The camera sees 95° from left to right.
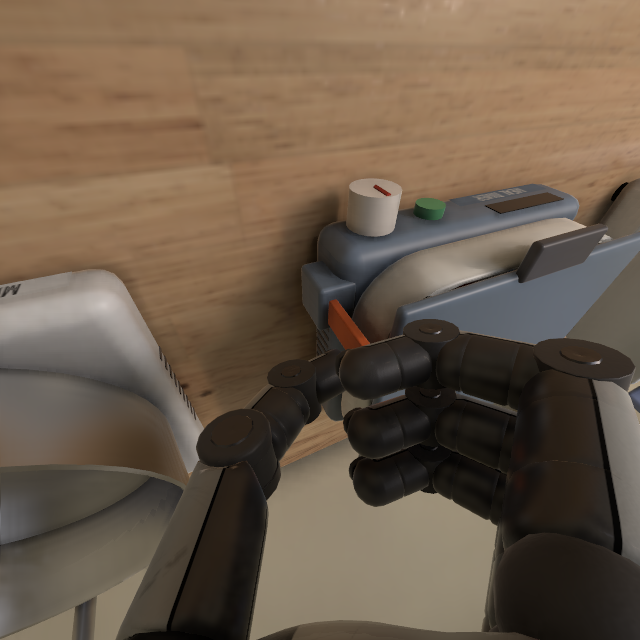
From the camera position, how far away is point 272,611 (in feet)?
1.032

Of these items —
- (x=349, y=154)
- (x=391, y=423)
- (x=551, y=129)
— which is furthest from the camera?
(x=551, y=129)

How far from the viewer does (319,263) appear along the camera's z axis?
0.177 meters

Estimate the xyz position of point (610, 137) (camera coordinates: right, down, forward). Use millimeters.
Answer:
(249, -156, 251)

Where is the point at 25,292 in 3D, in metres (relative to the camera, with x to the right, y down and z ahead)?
(-0.123, -0.011, 0.123)

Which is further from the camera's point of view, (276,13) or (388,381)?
(276,13)

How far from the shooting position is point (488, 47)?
160 mm

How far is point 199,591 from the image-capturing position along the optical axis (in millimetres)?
53

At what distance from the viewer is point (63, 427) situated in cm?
11.4

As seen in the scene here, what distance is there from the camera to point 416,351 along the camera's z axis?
0.270 ft

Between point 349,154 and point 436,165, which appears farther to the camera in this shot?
point 436,165

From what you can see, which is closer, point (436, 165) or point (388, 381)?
point (388, 381)

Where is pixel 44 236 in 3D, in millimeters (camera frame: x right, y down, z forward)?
(-125, -38, 133)

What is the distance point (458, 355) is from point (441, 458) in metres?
0.044

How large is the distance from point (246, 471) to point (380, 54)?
0.610ft

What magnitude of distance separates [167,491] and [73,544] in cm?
7.8

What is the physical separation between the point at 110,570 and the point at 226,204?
0.828 feet

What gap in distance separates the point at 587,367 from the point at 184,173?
0.539 ft

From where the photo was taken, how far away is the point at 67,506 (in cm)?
19.8

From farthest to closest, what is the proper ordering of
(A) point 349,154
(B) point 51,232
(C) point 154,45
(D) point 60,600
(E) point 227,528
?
(D) point 60,600 → (A) point 349,154 → (B) point 51,232 → (C) point 154,45 → (E) point 227,528

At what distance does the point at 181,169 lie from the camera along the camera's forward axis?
13.8cm

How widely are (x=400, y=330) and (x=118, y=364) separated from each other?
0.138m

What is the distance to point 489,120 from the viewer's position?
190mm
